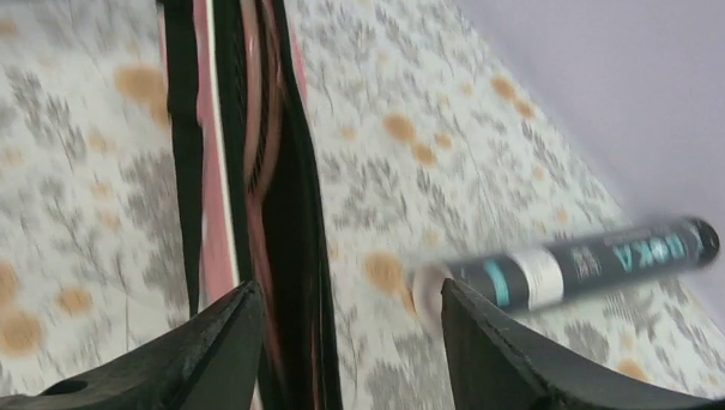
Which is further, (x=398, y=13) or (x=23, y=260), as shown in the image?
(x=398, y=13)

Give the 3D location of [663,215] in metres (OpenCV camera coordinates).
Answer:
(0.378, 0.013, 0.654)

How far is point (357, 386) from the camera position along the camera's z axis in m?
0.404

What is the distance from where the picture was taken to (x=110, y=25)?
49.4cm

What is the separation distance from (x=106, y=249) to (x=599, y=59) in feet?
1.969

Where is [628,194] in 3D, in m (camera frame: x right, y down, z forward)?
(0.344, -0.013, 0.675)

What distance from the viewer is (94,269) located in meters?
0.371

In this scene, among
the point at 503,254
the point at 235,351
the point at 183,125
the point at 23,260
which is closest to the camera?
the point at 235,351

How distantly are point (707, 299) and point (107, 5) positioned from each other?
75.2 centimetres

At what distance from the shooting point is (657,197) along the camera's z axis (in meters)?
0.653

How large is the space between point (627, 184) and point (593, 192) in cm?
5.4

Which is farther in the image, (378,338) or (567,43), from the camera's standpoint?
(567,43)

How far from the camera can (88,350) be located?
34.2 cm

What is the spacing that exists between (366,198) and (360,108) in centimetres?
11.7

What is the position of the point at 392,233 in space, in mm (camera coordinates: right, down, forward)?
(28, 27, 497)

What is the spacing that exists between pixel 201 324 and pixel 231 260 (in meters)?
0.106

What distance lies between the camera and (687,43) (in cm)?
58.0

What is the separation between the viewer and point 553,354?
91 mm

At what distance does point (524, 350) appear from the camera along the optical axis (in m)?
0.092

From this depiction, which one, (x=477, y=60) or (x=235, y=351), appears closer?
(x=235, y=351)

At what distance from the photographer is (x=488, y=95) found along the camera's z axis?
26.69 inches

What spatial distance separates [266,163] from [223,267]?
0.096m

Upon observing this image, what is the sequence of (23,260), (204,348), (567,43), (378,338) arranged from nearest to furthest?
(204,348) → (23,260) → (378,338) → (567,43)
